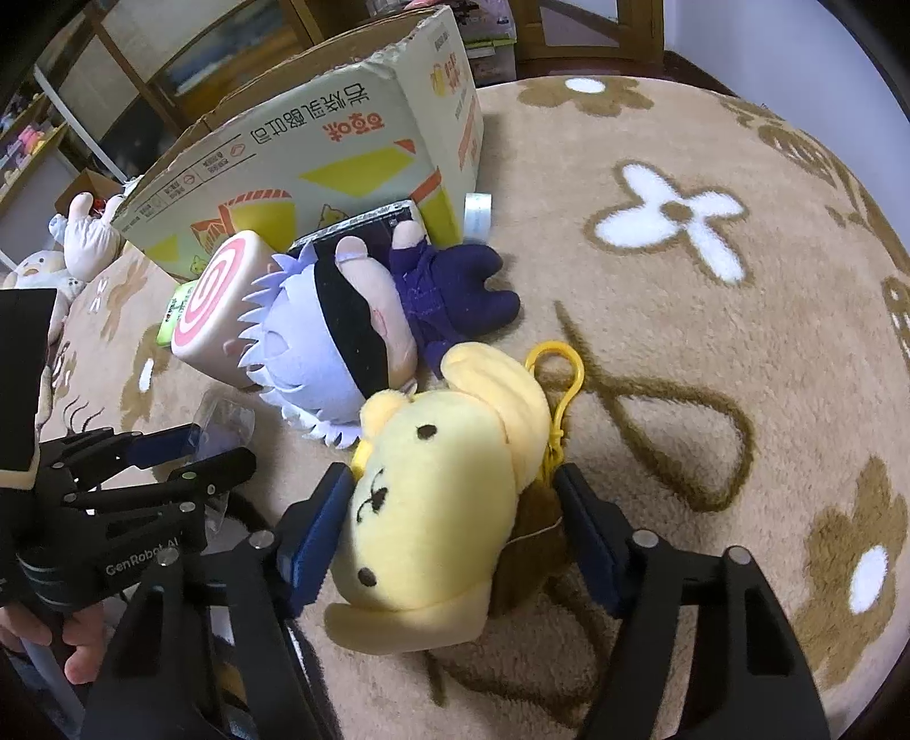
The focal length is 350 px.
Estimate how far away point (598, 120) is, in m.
0.189
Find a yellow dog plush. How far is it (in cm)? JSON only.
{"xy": [438, 507], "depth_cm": 8.8}
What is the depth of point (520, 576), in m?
0.112
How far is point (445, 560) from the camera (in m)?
0.083
